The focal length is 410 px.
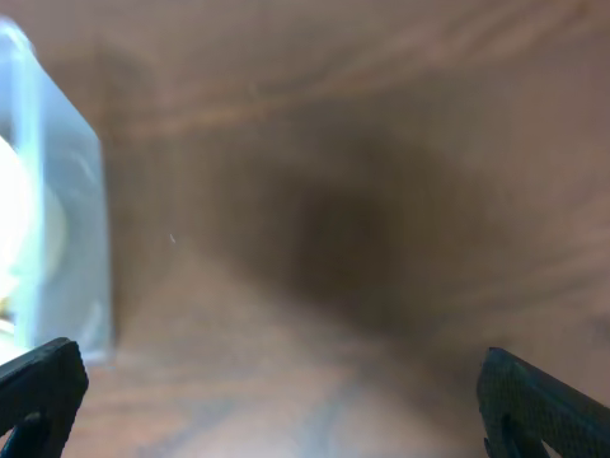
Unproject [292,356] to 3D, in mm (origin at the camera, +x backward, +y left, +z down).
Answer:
(-238, 7, 74)

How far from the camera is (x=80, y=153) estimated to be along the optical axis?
0.888 feet

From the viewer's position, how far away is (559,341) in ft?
0.768

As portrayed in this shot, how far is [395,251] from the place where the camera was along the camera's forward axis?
10.01 inches

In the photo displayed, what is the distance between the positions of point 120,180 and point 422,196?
0.204 m

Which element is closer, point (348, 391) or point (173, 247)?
point (348, 391)

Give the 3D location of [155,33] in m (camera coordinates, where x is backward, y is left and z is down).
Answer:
(-0.317, 0.119, -0.155)

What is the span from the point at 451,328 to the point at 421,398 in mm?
42

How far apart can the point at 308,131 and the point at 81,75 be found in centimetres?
18.7

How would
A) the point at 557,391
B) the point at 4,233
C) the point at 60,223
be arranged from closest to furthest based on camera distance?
1. the point at 557,391
2. the point at 4,233
3. the point at 60,223

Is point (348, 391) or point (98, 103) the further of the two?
point (98, 103)

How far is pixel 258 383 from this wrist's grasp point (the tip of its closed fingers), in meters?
0.151

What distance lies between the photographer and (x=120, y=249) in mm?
263

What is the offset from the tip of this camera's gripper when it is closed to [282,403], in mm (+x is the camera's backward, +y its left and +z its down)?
(-136, 5, 63)

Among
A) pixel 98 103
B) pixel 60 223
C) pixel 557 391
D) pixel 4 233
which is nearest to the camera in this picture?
pixel 557 391

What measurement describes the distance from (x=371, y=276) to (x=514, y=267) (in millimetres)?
82

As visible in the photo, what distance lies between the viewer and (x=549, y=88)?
0.282 m

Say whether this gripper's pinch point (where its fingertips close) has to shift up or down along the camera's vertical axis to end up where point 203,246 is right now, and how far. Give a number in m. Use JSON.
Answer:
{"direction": "up", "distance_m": 0.023}

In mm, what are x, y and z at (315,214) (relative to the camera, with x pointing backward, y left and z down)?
(-264, -6, -9)

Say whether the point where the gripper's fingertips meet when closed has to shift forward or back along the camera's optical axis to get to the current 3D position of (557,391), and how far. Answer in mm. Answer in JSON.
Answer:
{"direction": "back", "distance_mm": 19}

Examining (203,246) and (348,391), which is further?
(203,246)

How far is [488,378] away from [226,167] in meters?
0.219

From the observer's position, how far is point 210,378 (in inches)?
9.31

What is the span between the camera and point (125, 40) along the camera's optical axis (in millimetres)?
317

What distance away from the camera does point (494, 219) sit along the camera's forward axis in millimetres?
257

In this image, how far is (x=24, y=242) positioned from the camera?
0.557ft

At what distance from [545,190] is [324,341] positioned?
6.42 inches
